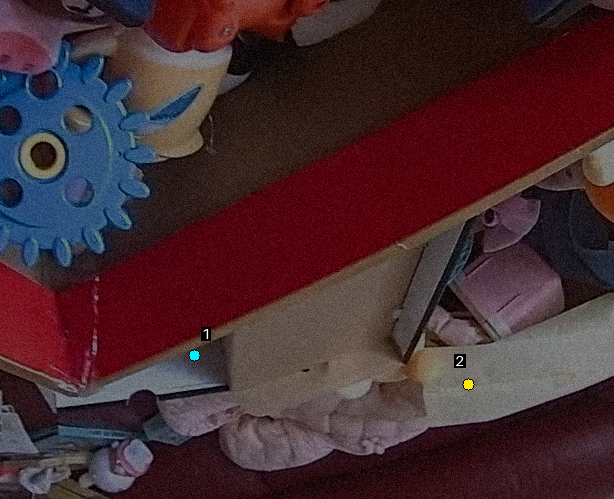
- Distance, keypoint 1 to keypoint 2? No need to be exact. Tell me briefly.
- approx 37cm
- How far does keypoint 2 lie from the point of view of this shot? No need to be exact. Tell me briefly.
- About 88cm from the camera.
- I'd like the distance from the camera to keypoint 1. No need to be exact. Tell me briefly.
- Somewhere near 80cm.
